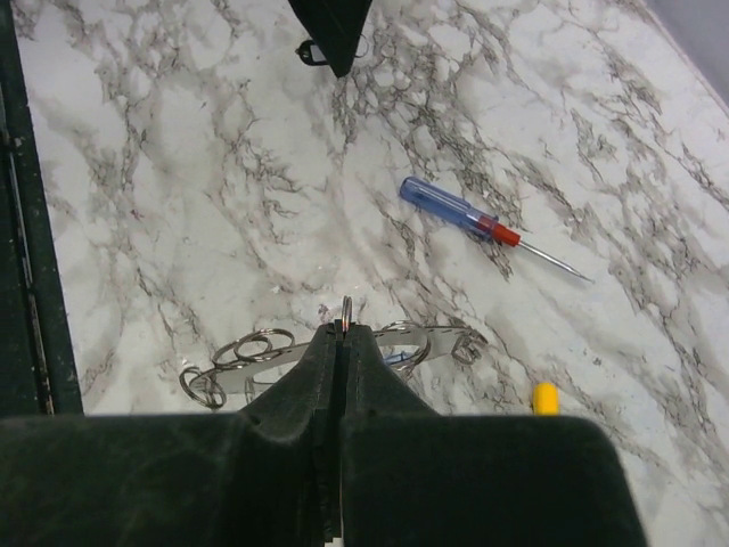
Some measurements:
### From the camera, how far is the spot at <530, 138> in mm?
467 mm

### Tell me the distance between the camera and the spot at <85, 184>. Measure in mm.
425 mm

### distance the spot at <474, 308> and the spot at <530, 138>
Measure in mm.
201 mm

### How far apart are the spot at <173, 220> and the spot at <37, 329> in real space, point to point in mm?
148 mm

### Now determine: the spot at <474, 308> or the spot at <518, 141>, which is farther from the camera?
The spot at <518, 141>

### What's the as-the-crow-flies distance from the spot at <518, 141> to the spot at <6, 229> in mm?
504 mm

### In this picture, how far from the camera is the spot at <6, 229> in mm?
407 mm

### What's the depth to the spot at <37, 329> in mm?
381 mm

